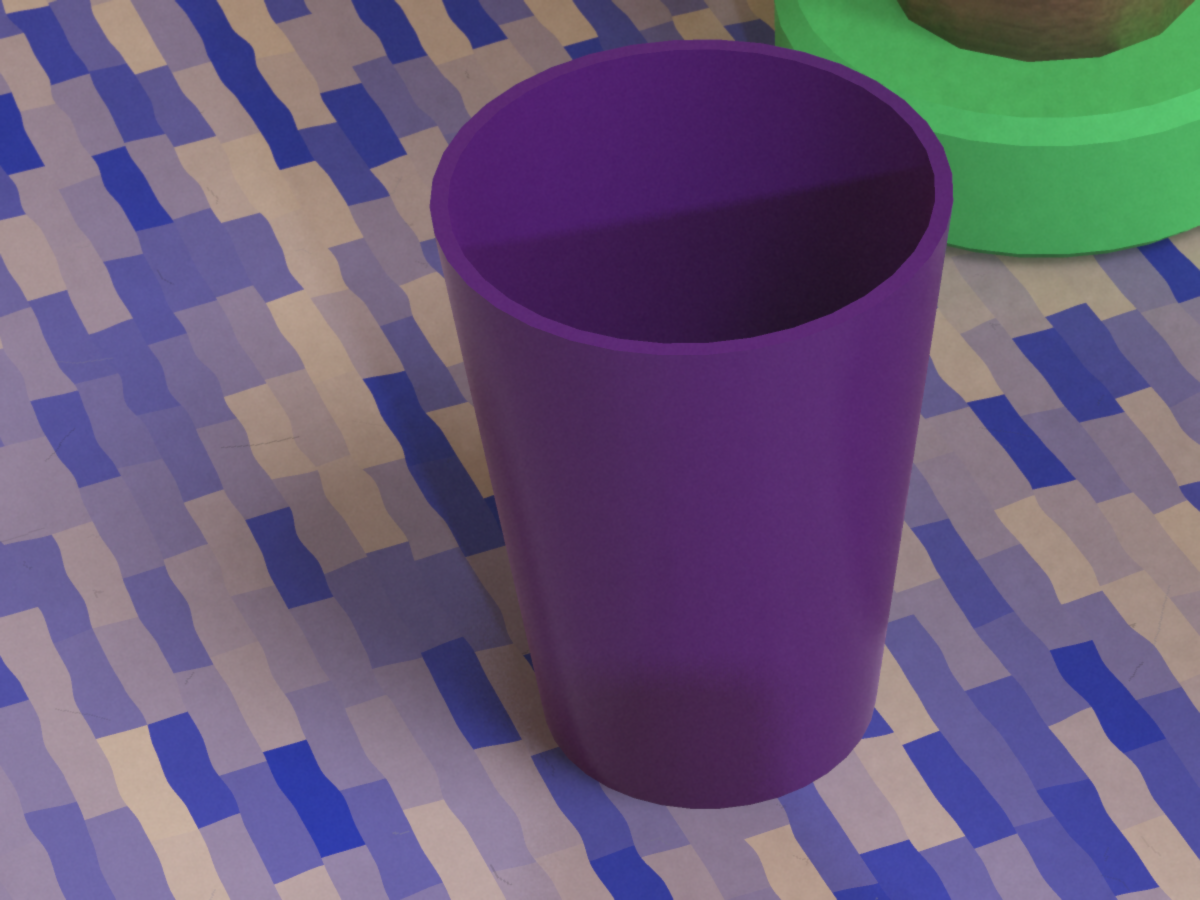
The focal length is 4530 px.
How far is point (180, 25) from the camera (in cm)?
99.5
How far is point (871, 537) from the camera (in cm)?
77.0
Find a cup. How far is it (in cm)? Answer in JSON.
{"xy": [698, 462], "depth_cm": 73.7}
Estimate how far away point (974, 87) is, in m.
0.91
